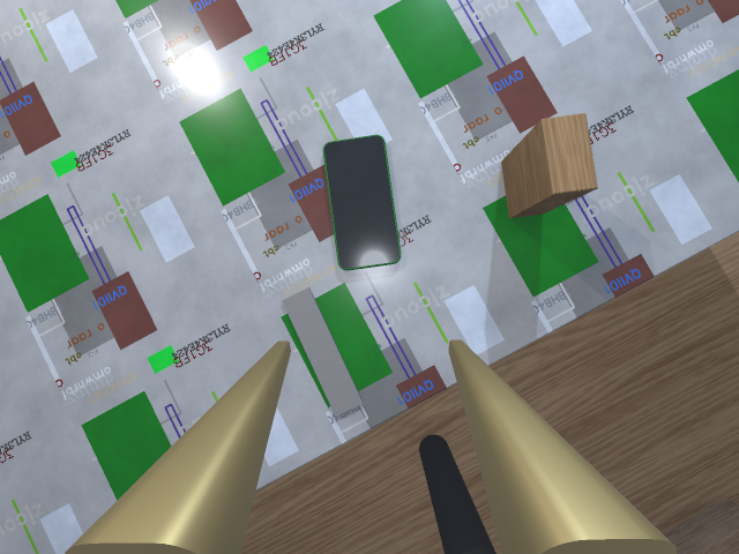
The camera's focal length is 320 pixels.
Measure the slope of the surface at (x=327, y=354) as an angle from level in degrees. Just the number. 0
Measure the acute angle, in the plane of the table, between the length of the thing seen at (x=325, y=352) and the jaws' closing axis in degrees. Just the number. 65
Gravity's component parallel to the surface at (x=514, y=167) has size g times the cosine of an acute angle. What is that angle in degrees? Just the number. 0
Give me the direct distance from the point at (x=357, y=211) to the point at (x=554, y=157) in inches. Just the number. 7.6
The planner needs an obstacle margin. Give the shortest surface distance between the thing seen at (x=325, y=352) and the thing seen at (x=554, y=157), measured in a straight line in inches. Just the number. 9.3
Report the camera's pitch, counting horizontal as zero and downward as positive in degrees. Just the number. 87
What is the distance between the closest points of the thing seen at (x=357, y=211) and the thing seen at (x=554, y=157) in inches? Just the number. 4.9
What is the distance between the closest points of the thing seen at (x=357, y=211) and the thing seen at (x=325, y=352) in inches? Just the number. 1.6
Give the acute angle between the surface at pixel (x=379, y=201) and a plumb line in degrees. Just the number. 90
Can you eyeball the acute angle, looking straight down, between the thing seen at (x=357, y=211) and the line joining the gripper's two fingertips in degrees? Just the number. 83
